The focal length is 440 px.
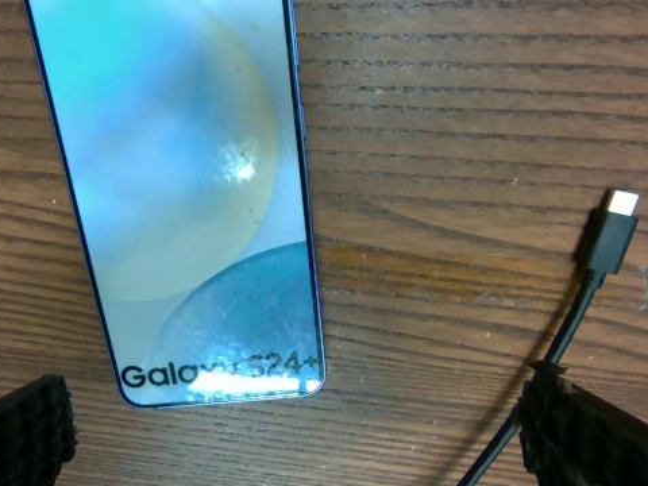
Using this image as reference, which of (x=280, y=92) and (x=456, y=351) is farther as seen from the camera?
(x=456, y=351)

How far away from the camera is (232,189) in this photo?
134 mm

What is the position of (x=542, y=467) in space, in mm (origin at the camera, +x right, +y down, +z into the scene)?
(43, 44, 90)

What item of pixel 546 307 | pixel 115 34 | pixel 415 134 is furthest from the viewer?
pixel 546 307

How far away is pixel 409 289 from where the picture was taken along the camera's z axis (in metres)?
0.158

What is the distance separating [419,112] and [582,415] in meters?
0.095

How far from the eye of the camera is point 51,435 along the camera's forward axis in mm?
82

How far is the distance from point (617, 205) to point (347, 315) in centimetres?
9.5

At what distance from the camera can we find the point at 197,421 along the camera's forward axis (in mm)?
166

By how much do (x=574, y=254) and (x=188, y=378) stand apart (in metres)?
0.141

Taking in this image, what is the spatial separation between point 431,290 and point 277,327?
0.056 m

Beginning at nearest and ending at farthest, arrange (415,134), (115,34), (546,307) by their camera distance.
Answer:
(115,34) < (415,134) < (546,307)

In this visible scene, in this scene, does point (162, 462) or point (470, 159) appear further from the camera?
point (162, 462)

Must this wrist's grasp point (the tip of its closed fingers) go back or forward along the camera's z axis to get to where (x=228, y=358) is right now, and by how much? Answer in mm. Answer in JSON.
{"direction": "forward", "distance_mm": 56}

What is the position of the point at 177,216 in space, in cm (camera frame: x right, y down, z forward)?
(-4.6, -0.8, 13.5)

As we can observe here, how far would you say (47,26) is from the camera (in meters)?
0.117

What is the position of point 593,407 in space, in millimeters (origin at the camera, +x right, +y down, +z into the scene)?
(47, 29, 81)

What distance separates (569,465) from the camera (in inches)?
3.24

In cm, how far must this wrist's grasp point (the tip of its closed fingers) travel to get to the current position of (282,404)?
7.8

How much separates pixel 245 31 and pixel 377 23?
1.59 inches

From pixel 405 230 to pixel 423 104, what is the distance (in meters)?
0.041

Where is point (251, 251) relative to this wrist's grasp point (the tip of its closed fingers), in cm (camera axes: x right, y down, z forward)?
(-1.4, -3.1, 4.6)

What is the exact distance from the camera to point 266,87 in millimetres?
127

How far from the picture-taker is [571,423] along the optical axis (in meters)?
0.082

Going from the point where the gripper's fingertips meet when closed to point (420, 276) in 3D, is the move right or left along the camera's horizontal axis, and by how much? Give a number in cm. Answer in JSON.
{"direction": "right", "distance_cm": 4.3}

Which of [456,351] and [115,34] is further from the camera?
[456,351]

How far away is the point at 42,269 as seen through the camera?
144 mm
